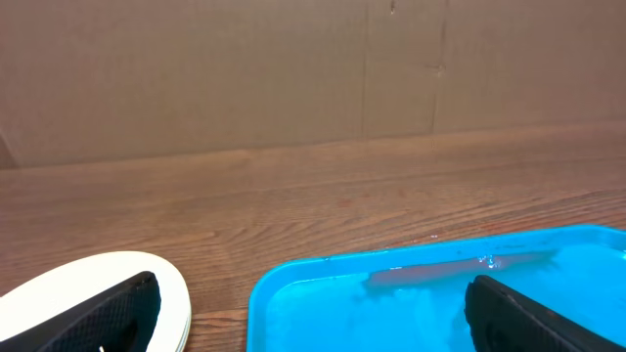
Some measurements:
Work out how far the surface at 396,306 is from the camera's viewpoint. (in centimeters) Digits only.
28.9
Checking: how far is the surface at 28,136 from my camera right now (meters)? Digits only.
0.574
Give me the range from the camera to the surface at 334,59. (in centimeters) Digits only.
57.0
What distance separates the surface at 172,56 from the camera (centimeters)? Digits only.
54.0
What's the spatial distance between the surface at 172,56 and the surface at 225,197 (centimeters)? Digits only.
27.0
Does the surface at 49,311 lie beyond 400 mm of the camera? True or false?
False.
